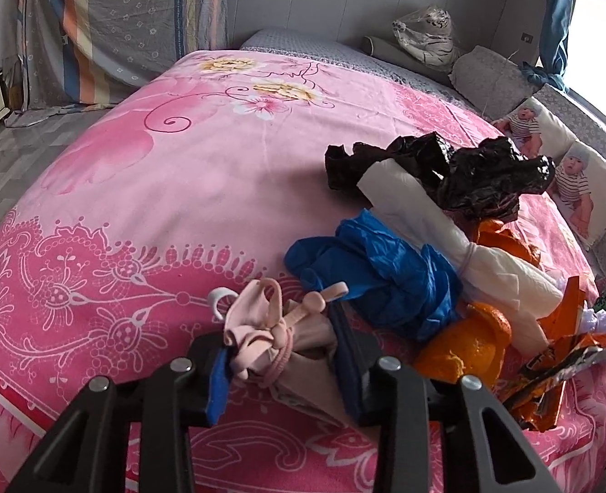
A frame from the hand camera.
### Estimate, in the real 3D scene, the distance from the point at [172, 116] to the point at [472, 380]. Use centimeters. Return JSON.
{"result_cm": 31.7}

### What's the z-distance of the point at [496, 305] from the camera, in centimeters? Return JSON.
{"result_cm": 14.0}

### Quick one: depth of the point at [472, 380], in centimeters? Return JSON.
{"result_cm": 6.8}

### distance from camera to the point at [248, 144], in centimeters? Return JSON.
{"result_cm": 23.6}

